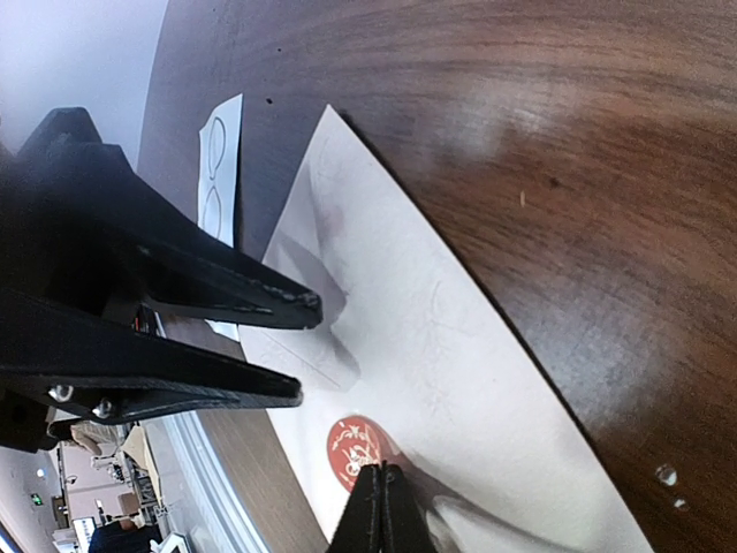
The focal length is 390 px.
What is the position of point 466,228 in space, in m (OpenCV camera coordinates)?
(0.018, -0.009, 0.075)

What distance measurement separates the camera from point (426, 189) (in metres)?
0.082

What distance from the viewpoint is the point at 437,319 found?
81mm

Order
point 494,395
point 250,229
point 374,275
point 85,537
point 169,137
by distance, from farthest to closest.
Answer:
1. point 85,537
2. point 169,137
3. point 250,229
4. point 374,275
5. point 494,395

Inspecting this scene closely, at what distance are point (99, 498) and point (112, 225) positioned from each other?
3.779 metres

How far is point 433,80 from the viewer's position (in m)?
0.078

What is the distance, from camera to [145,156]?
1.382 ft

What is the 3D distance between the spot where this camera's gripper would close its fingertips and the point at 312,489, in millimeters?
47

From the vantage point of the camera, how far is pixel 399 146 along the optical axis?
3.47 inches

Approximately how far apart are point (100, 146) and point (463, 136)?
0.297ft

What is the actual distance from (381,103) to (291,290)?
5.2 cm

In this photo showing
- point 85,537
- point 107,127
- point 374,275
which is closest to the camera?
point 374,275

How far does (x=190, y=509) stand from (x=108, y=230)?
410mm

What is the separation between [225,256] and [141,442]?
2.701ft

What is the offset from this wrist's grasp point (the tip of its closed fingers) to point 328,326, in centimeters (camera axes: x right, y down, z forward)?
(-1.5, -3.9, 2.0)

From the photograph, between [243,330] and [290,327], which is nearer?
[290,327]

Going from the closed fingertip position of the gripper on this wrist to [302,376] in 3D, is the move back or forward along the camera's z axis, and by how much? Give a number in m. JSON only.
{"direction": "forward", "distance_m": 0.033}

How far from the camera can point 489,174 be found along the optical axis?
0.070 metres

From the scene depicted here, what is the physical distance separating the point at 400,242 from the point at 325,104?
5.4 cm

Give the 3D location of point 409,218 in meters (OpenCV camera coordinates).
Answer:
(0.008, -0.012, 0.086)

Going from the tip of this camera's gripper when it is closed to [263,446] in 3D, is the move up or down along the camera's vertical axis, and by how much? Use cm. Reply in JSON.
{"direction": "down", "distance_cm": 2.4}

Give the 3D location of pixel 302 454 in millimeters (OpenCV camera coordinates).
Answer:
(-26, 65, 130)

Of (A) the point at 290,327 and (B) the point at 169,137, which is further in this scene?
(B) the point at 169,137

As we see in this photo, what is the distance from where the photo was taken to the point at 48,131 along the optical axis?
3.31 inches

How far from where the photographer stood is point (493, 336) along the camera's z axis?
71 mm

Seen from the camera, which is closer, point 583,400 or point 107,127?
point 583,400

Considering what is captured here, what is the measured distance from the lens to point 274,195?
13.7cm
